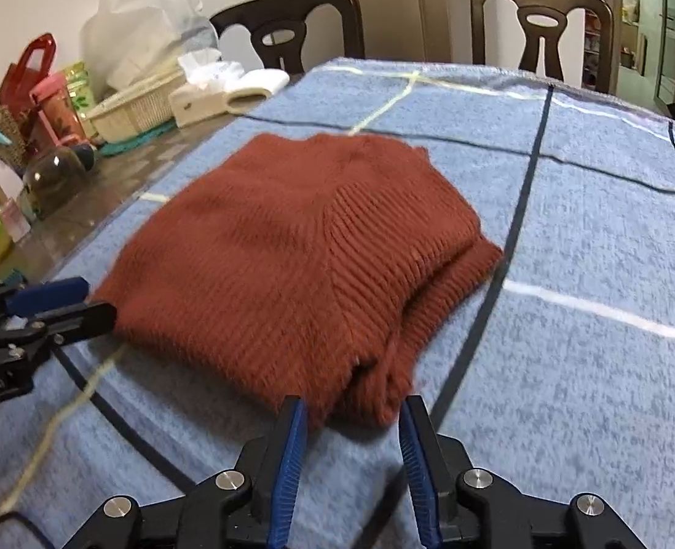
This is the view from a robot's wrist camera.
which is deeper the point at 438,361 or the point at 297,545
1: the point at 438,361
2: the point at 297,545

1

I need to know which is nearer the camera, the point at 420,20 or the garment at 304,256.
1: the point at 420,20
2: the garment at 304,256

2

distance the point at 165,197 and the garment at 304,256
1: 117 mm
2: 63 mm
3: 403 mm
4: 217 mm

4

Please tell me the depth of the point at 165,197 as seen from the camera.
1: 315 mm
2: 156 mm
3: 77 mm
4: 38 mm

1

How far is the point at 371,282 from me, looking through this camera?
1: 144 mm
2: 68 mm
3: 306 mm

1

